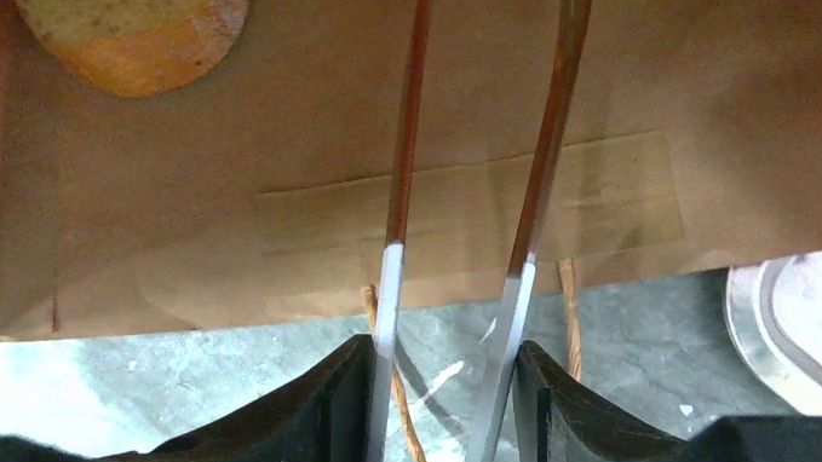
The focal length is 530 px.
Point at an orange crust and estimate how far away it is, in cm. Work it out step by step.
Pixel: (143, 63)
Edge pixels: (70, 72), (240, 32)
Size in the image = sqrt((240 - 70)^2 + (72 - 32)^2) = 175 px
Actual size ≈ 6.7 cm
Distance = focal length * actual size / size in the image = 530 * 6.7 / 175 = 20.3 cm
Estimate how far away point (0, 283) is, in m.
0.213
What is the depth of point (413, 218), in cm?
19.8
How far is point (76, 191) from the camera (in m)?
0.214
